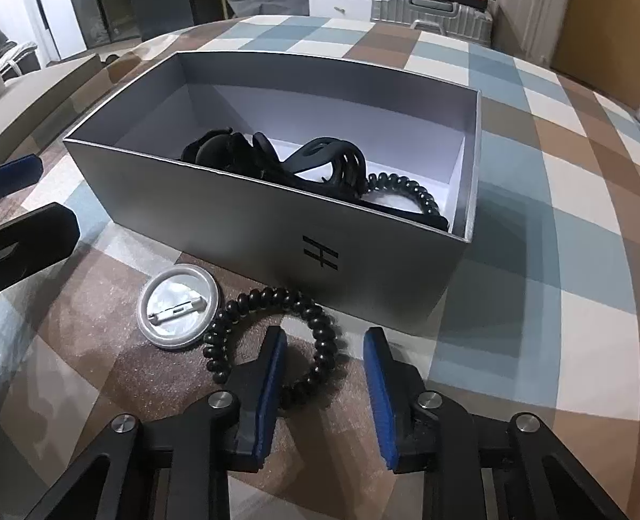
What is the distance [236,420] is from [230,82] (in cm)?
18.2

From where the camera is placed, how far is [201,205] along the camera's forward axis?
112mm

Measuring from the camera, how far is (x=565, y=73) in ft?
4.26

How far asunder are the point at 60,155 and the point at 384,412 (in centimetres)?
32.4

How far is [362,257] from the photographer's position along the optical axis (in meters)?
0.10

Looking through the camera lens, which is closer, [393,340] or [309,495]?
[309,495]

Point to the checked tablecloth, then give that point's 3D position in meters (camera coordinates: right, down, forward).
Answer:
(557, 254), at (0.133, -0.002, 0.149)

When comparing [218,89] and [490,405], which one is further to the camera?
[218,89]

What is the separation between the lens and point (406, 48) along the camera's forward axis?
0.31 metres

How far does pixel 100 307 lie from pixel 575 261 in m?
0.26

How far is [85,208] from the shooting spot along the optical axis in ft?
0.59

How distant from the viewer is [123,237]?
164 mm

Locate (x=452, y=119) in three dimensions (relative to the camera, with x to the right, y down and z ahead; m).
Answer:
(0.066, -0.069, 0.143)

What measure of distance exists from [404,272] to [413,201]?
0.08 metres

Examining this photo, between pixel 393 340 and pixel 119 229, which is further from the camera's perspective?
pixel 119 229

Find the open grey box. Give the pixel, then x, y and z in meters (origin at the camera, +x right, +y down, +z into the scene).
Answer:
(264, 212), at (-0.017, -0.015, 0.101)

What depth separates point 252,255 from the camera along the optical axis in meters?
0.13

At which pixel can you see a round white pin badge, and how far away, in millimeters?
[178,308], 137 millimeters

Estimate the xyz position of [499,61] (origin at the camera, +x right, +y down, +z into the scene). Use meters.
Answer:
(0.218, -0.241, 0.303)

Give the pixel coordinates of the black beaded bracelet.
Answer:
(324, 332)

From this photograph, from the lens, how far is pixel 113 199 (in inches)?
5.65
